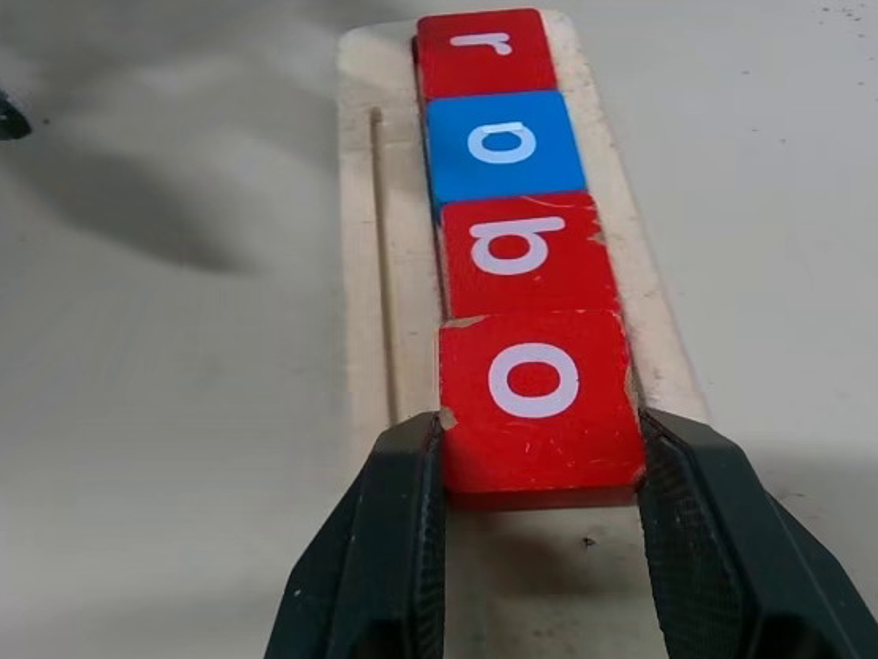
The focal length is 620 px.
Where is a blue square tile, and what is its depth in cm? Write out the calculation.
Location: (498, 146)
Edge pixels: (428, 155), (574, 135)
Size in the image = √((574 - 428)² + (155 - 135)²) = 147 px
Physical size ≈ 3.2 cm
Distance = focal length × physical size / size in the image = 620 × 3.2 / 147 = 13.5 cm
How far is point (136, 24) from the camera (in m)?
0.172
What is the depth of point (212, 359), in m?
0.120
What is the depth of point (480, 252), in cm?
11.9
